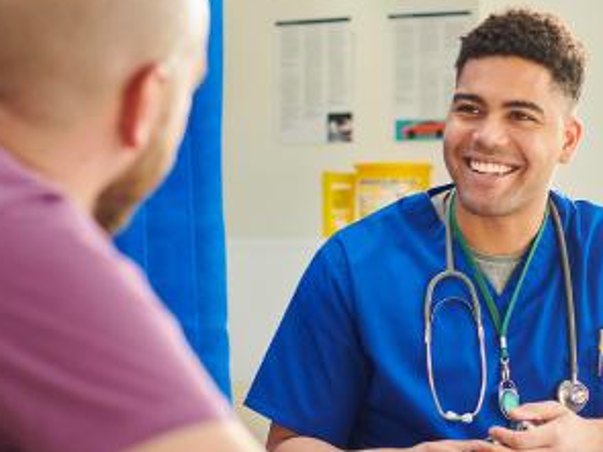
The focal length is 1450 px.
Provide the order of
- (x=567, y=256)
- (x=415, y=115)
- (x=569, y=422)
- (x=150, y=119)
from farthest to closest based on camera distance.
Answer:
(x=415, y=115) → (x=567, y=256) → (x=569, y=422) → (x=150, y=119)

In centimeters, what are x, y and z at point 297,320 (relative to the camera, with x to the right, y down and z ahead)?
(-1, 14, 208)

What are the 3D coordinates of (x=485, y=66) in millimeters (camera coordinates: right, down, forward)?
(275, -239, 2167)

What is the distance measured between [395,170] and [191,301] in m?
1.51

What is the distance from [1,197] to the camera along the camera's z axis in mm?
833

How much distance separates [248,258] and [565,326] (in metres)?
1.91

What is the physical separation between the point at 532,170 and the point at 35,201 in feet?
4.54

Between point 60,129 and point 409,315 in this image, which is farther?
point 409,315

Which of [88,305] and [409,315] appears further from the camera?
[409,315]

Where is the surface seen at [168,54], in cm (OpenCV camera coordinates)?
(-9, -11, 94)

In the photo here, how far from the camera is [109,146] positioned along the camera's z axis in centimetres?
95

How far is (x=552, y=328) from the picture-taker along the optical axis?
203cm

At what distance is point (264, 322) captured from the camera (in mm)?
3824

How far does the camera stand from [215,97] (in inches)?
92.8

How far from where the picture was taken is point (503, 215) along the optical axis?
2.09 m

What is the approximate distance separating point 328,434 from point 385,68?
187 cm

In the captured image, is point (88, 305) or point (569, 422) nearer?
point (88, 305)

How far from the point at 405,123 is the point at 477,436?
5.98ft

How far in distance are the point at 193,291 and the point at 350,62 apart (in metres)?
1.64

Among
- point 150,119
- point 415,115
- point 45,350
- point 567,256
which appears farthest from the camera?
point 415,115

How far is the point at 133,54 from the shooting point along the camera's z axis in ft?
3.05

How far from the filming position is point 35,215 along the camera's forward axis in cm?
82

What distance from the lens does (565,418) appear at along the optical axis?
5.75ft
